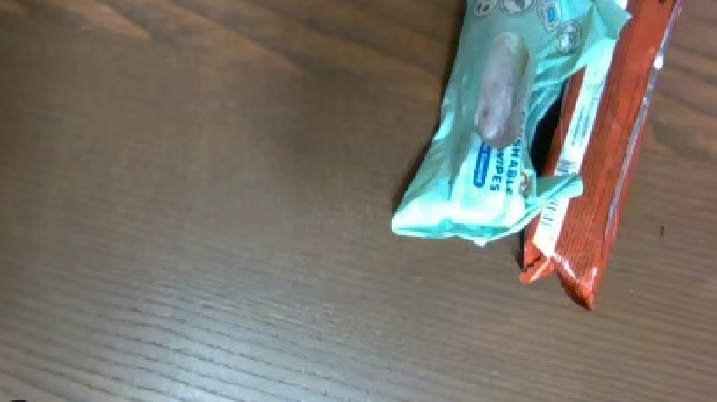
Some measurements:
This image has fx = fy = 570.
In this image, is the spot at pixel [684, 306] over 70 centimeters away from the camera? No.
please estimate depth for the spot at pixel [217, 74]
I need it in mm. 265 millimeters.
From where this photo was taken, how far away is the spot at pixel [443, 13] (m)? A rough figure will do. 0.27 meters.
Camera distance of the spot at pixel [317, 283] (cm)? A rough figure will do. 27 centimeters.
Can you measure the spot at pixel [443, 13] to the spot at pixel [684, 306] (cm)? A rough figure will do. 18 centimeters.
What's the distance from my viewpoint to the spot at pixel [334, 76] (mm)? 269 millimeters.
